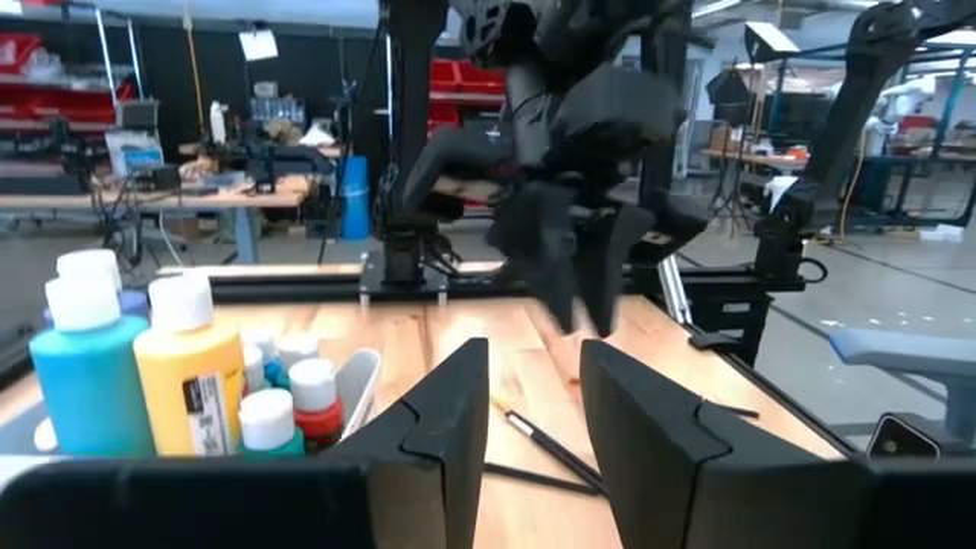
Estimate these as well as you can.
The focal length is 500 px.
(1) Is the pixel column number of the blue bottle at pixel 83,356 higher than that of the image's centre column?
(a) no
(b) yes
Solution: a
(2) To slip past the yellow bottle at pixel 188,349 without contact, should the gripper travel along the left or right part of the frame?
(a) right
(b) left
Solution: a
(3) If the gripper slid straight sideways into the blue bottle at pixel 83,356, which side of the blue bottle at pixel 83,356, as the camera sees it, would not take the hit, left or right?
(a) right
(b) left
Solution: b
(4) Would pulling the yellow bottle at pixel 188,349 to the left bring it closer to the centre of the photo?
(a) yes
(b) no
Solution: b
